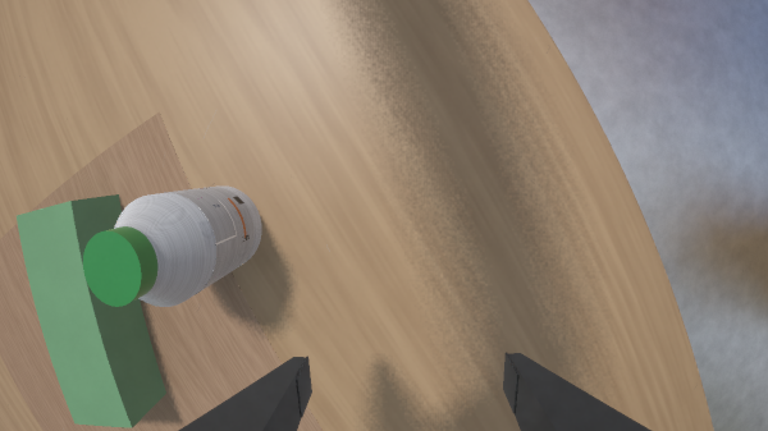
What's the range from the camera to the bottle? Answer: 16.8 cm.
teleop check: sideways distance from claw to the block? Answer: 19.7 cm to the left.
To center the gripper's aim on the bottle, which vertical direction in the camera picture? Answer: Up.
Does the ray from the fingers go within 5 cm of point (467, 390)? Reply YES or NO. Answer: NO.
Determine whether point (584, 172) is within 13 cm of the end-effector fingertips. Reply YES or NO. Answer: NO.
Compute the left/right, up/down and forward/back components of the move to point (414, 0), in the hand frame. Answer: 0.5 cm to the right, then 18.3 cm up, then 10.4 cm forward.
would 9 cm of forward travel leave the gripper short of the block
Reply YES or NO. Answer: NO.
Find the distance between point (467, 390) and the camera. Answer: 28.4 cm.
